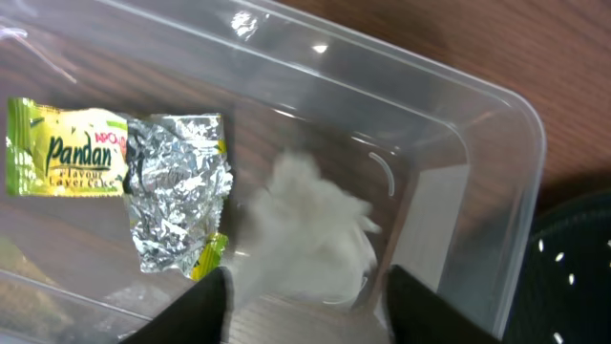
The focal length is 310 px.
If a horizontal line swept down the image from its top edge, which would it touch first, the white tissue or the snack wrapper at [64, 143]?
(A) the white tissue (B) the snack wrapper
(B)
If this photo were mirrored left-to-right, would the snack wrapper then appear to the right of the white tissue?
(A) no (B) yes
(B)
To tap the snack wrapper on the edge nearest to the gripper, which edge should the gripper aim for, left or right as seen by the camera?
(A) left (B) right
(B)
